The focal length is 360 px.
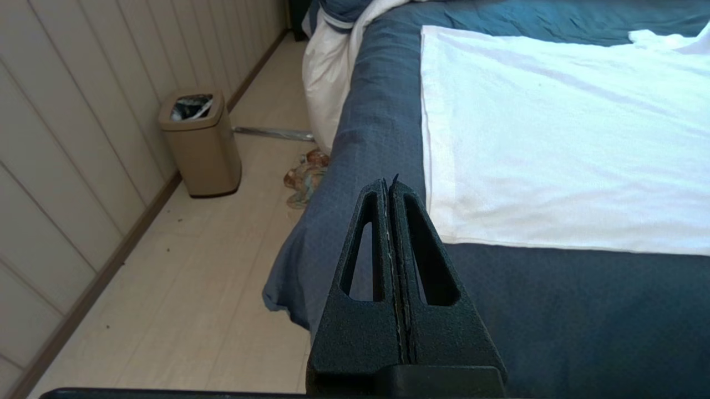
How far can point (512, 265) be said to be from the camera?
1.168 ft

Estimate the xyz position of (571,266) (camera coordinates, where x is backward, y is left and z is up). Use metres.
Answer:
(-0.347, -0.209, -0.061)

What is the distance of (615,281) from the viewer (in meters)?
0.346

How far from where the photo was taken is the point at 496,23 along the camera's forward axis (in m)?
0.700

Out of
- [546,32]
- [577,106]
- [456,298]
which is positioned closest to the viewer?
[456,298]

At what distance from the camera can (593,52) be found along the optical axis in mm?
593

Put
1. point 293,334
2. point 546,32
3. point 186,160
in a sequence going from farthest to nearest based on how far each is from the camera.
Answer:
point 186,160
point 293,334
point 546,32

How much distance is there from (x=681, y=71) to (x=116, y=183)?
4.137ft

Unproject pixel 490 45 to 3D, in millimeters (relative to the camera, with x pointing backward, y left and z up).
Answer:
(-615, -231, 272)

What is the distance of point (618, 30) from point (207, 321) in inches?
43.65

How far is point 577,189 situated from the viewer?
0.374 meters

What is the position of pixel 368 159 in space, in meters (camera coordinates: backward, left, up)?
(-0.426, -0.015, 0.053)

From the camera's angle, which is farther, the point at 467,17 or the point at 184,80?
the point at 184,80

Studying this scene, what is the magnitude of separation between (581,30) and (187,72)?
116.0 centimetres

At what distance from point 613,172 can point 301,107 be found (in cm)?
135.7

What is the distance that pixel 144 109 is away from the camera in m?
1.071

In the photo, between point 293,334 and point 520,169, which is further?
point 293,334

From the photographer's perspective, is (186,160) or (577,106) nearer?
(577,106)

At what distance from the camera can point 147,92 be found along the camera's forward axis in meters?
1.072

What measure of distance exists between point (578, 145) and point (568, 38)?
36.2 centimetres

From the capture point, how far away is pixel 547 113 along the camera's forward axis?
1.513 ft

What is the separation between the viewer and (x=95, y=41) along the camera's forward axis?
88.1 cm

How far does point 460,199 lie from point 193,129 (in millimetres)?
906
